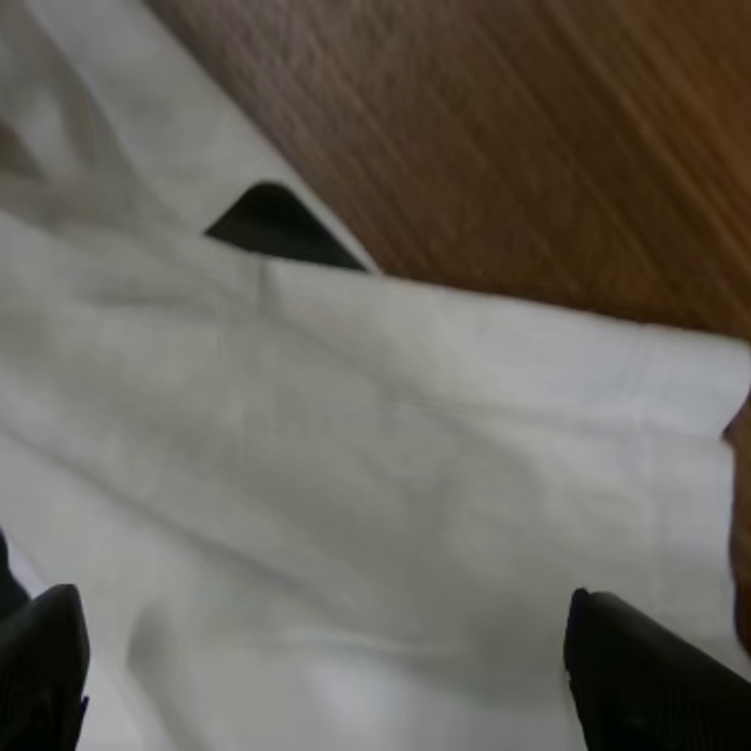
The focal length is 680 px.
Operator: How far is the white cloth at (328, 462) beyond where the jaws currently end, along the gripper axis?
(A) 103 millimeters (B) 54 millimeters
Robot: B
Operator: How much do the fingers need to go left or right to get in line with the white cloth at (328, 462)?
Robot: 3 millimeters to the left
